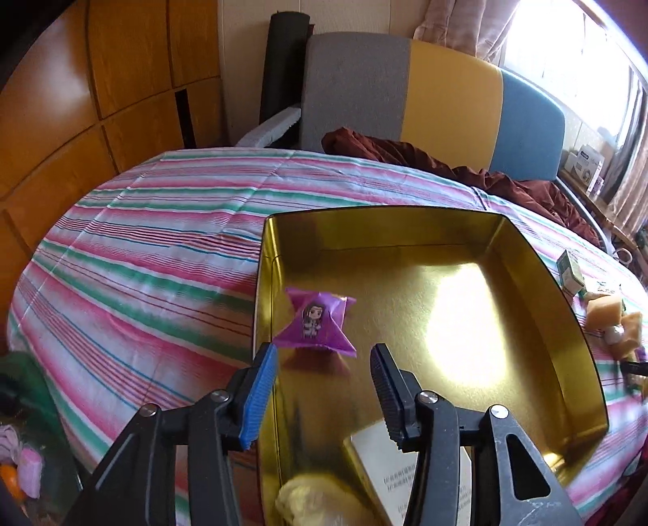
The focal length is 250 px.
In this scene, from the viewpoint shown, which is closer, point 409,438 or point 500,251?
point 409,438

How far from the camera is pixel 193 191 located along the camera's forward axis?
346 mm

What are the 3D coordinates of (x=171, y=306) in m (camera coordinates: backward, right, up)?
(-0.210, -0.146, -0.023)

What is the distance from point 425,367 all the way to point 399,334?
0.036 metres

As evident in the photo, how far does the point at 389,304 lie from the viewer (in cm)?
21.5

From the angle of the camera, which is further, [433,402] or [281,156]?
[281,156]

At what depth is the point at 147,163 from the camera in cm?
45.5

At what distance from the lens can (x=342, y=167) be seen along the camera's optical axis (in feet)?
1.252

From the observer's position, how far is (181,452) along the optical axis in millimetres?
127

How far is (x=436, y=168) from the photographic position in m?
0.433

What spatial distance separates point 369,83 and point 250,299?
88.0 cm

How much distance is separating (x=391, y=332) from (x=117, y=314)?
0.908ft

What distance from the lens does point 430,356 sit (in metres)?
0.183

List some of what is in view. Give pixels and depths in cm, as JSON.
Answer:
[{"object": "gold tin", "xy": [527, 283], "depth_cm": 20.5}, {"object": "striped bed", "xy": [142, 251], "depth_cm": 25.9}]

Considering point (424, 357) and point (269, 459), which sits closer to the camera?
point (269, 459)

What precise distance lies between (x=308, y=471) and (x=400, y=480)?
0.074m

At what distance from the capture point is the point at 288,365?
180mm

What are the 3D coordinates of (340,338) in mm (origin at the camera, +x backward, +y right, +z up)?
(-166, 12, -38)
